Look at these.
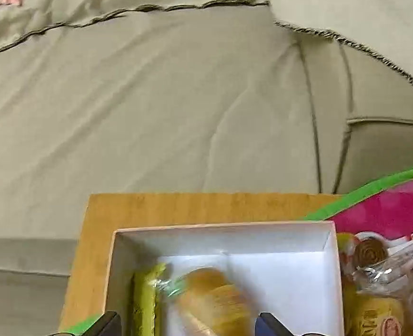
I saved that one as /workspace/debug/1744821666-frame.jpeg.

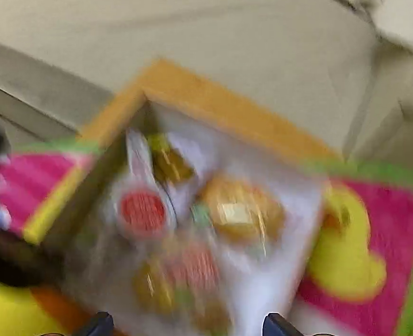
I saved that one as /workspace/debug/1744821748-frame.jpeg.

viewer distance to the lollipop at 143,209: 0.312m
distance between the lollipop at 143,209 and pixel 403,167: 0.318m
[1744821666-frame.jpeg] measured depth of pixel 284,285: 0.293m
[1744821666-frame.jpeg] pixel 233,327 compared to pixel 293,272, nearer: pixel 233,327
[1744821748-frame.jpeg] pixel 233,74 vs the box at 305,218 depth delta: 0.240m
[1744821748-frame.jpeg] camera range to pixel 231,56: 0.610m
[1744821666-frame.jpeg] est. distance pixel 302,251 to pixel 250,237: 0.051m
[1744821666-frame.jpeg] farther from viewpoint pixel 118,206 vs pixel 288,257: pixel 118,206
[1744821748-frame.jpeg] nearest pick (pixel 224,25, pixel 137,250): pixel 137,250
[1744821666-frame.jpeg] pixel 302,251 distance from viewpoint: 0.307m
